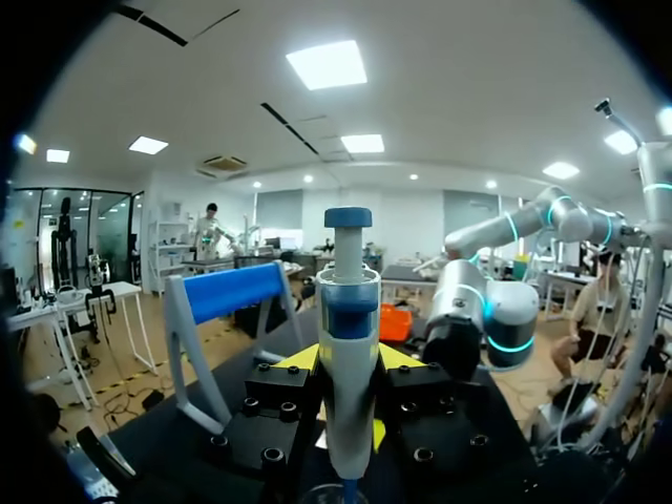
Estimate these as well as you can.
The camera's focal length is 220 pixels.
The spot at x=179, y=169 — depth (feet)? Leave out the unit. 11
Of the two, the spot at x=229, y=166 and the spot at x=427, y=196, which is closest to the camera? spot at x=229, y=166
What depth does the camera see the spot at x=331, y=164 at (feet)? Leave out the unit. 13
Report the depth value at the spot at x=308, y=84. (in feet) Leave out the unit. 5
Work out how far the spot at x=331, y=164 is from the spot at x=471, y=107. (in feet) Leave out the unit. 9
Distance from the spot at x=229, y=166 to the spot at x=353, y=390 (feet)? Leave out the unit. 16
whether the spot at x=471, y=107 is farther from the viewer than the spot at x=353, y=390 Yes
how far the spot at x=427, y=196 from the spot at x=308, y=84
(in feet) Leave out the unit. 14
